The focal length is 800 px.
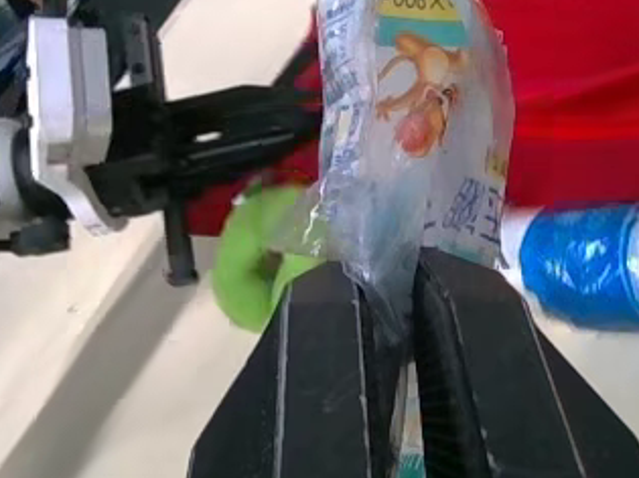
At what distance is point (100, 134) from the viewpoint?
28.7cm

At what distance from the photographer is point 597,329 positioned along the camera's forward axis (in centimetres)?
22.8

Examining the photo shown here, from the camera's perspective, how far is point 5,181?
31.4 centimetres

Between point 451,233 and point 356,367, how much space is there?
4.0 cm

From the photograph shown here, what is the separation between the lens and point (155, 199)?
0.327 m

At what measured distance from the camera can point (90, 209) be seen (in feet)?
1.030

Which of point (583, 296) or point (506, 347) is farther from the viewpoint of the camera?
point (583, 296)

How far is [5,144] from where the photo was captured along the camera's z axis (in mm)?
315

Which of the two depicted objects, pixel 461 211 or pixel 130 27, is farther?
pixel 130 27

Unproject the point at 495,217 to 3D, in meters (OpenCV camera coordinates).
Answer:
(0.026, -0.003, 0.119)

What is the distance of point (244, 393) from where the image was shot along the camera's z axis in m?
0.069

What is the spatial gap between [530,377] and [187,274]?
0.918 feet

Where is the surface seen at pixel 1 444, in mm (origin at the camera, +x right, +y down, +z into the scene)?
(-169, 109, 413)

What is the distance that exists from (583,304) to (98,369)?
25.7 cm

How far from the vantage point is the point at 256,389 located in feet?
0.227

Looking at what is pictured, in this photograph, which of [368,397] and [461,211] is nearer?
[368,397]

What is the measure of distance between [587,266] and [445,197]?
127 millimetres

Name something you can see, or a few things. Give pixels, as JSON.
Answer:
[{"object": "clear snack packet", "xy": [412, 77]}]
